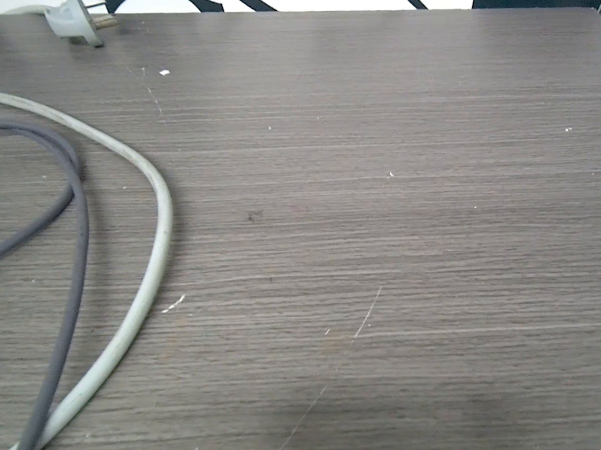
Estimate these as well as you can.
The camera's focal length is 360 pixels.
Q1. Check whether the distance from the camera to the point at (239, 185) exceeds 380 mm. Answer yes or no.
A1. No.

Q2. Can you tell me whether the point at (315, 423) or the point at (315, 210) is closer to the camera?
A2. The point at (315, 423).

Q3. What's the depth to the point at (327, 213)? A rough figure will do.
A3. 199 mm.

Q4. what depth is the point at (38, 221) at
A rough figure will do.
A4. 217 mm.

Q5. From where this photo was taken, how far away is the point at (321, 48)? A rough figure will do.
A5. 328 mm.

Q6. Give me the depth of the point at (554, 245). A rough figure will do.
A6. 165 mm.

